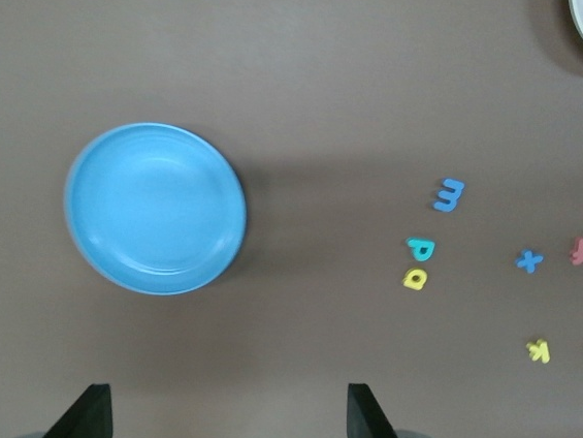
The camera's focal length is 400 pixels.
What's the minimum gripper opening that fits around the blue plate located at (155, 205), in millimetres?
Maybe 198 millimetres.
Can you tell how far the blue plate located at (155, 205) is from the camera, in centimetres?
Somewhere near 45.7 centimetres.
